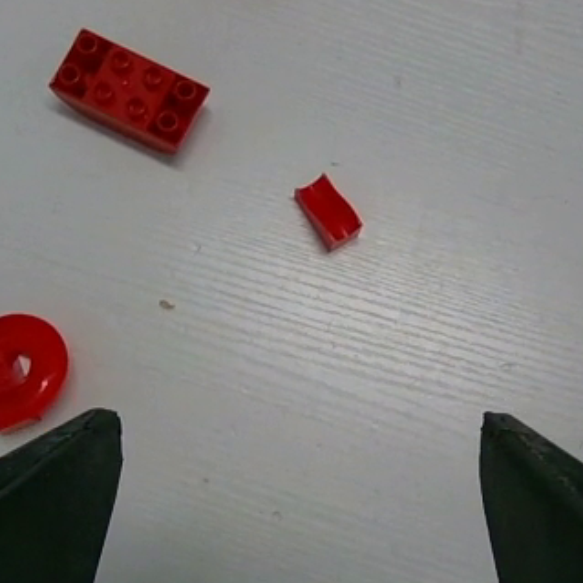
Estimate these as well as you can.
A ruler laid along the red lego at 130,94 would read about sixty millimetres.
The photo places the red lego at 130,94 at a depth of three hundred fourteen millimetres.
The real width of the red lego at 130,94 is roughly thirty-four millimetres.
